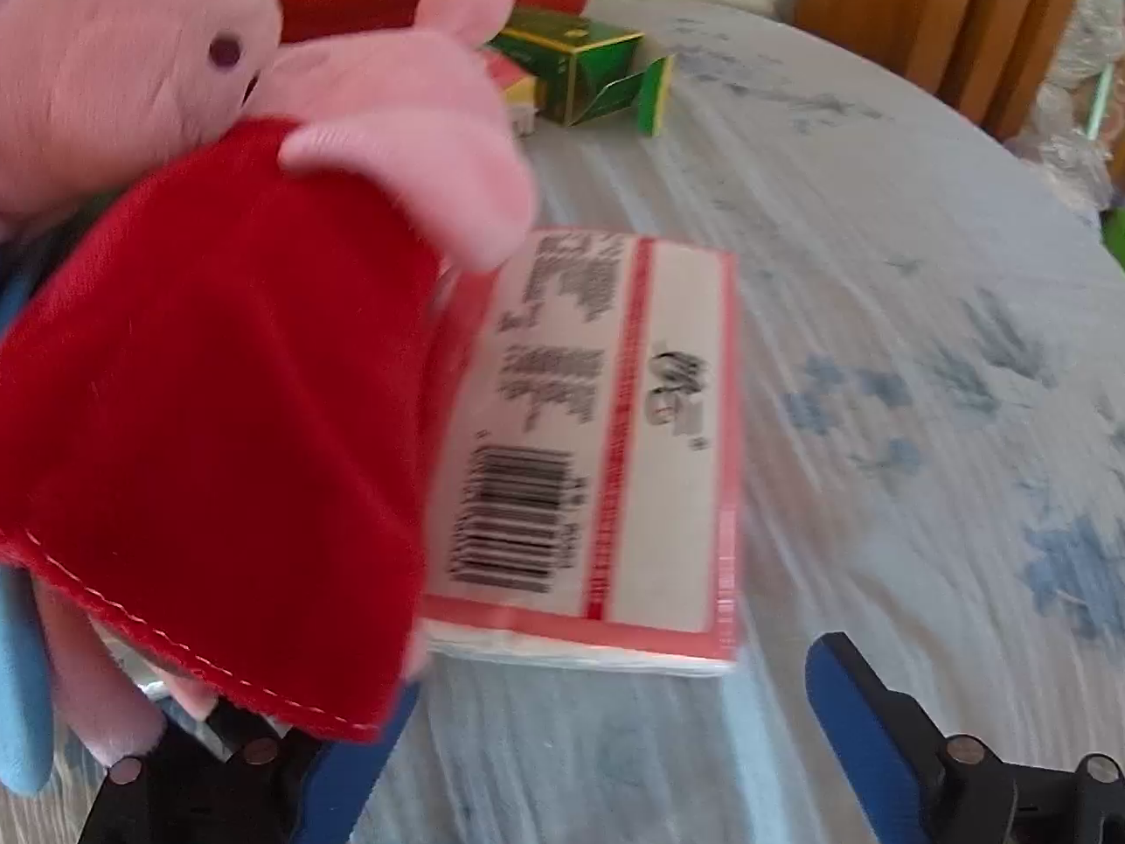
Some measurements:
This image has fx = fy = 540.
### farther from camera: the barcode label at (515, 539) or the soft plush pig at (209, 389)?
The barcode label

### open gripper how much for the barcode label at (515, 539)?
0.023 metres

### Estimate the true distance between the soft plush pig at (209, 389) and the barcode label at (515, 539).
0.065 metres

